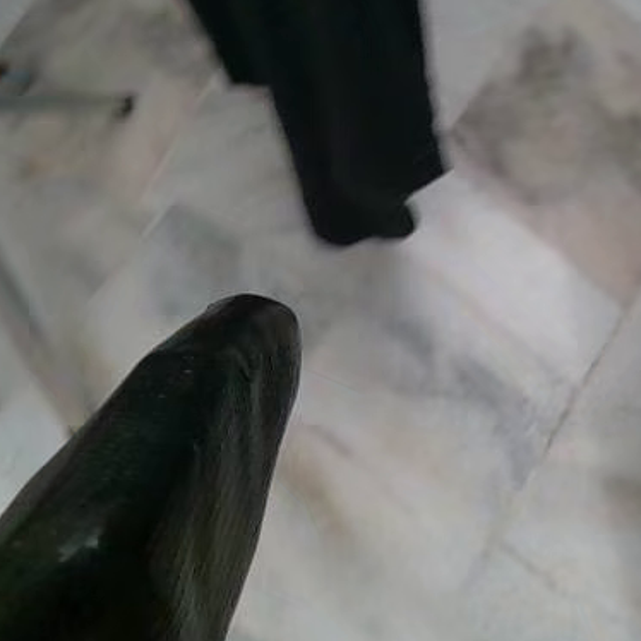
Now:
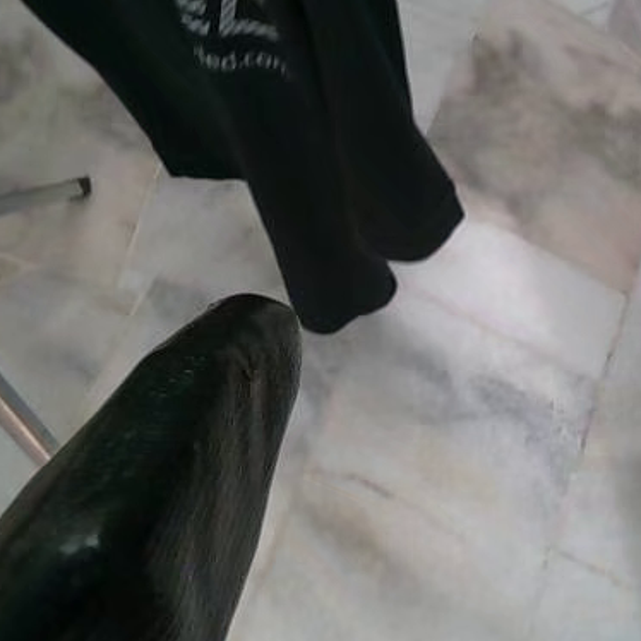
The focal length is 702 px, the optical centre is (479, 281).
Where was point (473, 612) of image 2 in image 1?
[406, 584]
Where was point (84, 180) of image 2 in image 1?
[129, 99]
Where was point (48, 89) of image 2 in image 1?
[114, 7]
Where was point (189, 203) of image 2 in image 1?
[221, 138]
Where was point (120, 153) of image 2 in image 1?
[167, 79]
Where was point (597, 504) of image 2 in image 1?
[549, 506]
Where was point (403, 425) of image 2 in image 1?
[377, 390]
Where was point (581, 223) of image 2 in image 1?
[595, 229]
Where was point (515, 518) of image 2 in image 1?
[466, 502]
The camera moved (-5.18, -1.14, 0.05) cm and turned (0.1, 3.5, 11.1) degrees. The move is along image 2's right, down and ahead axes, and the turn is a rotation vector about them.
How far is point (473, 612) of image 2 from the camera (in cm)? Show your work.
Same point in image 1: (406, 584)
Lens distortion: small
With the camera's turn undone = (406, 584) rotated by (-0.1, -3.5, -11.1) degrees = (423, 600)
Parallax in x = 423 - 473 = -50 px
Pixels from centre = 423 - 479 = -56 px
Depth = (focal length × move right - pixels from centre × move ahead) / parallax = (702 × (-5.18) - (-56) × 0.05) / (-50) = (-3636.36 - (-2.8)) / (-50) = -3633.56 / (-50) = 72.7 cm
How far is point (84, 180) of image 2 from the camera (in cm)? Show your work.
Same point in image 1: (129, 99)
Lens distortion: small
With the camera's turn undone = (129, 99) rotated by (-0.1, -3.5, -11.1) degrees = (44, 171)
Parallax in x = 44 - 84 = -40 px
Pixels from centre = 44 - 479 = -435 px
Depth = (focal length × move right - pixels from centre × move ahead) / parallax = (702 × (-5.18) - (-435) × 0.05) / (-40) = (-3636.36 - (-21.75)) / (-40) = -3614.61 / (-40) = 90.4 cm
